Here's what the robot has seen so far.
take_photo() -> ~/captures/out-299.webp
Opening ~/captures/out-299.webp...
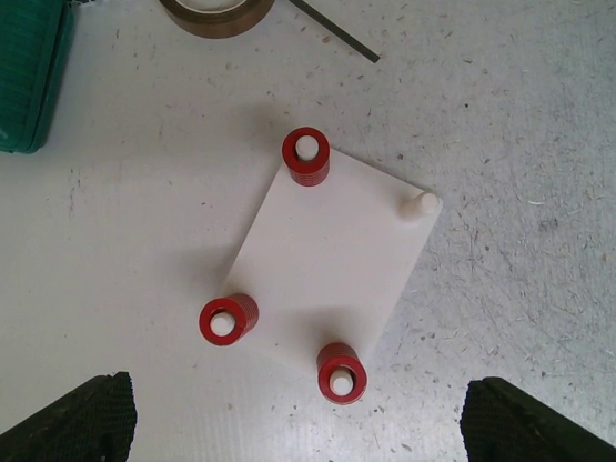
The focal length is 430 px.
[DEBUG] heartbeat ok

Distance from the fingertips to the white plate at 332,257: 22.7cm.
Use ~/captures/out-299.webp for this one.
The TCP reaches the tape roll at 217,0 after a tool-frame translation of 7.1cm to the left, 10.3cm up and 32.4cm forward.
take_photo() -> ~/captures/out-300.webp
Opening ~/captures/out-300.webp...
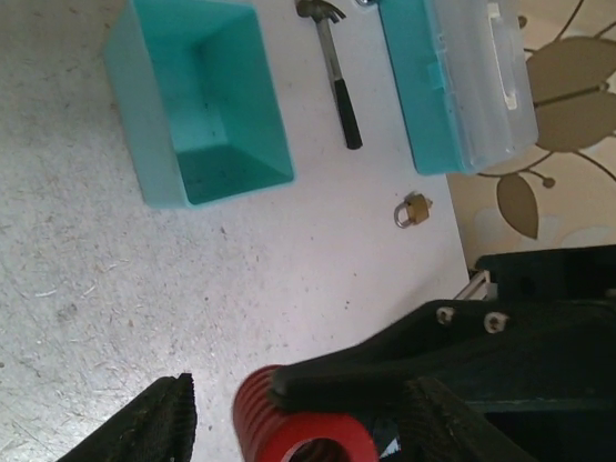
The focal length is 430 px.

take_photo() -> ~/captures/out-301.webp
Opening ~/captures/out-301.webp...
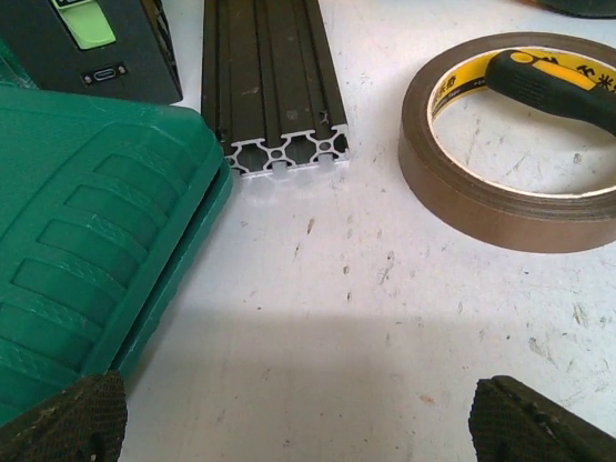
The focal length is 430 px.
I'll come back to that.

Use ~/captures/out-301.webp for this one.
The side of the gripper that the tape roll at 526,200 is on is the right.
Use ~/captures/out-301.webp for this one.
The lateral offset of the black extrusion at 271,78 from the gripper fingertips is 1.5cm to the left.
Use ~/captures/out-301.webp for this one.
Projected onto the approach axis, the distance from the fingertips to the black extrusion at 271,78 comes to 13.4cm.
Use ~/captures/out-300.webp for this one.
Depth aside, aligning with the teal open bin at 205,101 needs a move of 8.8cm to the left and 2.5cm up.
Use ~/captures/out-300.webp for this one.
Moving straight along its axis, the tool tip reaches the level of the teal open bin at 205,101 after 32.9cm.
